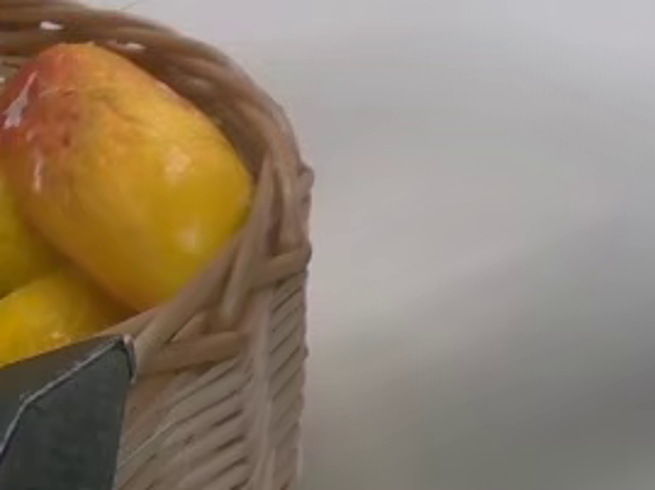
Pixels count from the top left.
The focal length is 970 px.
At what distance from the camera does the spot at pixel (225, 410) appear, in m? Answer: ~0.179 metres
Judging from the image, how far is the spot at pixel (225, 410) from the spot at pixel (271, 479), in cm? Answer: ~4.2 centimetres
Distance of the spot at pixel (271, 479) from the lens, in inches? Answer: ~8.4 inches
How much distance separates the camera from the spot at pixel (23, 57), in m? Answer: ~0.304 metres
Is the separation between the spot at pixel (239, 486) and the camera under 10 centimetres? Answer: no
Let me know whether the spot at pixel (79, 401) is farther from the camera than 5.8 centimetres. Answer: yes
